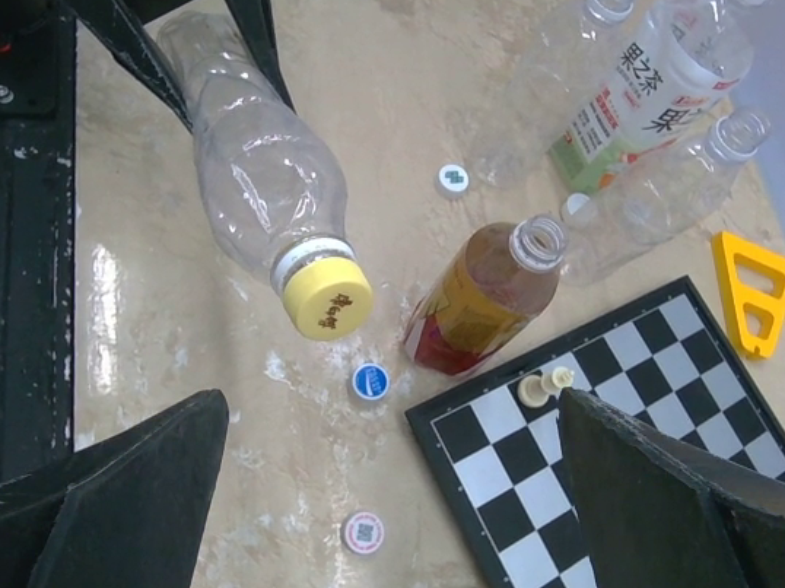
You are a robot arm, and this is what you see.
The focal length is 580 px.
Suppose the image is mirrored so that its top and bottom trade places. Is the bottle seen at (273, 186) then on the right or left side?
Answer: Left.
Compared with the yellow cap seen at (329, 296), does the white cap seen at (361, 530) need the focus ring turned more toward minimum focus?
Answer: No.
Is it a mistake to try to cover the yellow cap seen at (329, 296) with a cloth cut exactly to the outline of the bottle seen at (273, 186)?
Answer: No.
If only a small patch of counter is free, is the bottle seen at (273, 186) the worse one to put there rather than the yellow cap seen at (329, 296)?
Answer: Yes.
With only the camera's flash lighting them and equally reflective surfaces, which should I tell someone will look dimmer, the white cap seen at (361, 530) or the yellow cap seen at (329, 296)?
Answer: The white cap.
